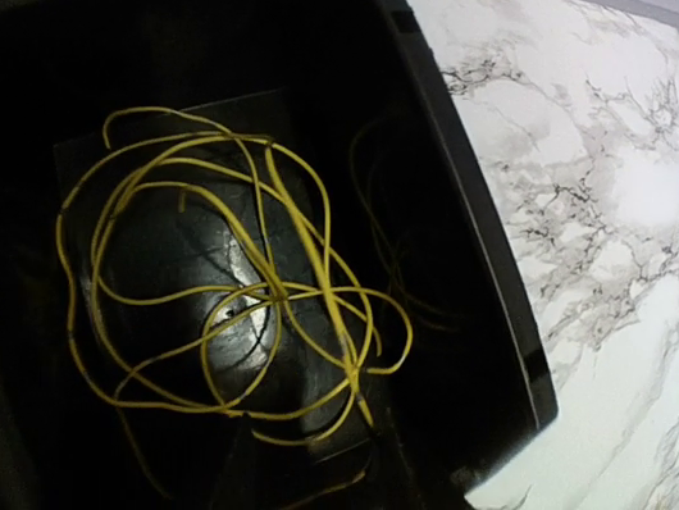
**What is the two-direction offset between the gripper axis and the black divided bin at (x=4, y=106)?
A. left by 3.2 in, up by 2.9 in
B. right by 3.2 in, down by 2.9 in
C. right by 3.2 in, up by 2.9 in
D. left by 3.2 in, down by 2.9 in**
A

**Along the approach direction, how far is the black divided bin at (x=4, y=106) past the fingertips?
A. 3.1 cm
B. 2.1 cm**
A

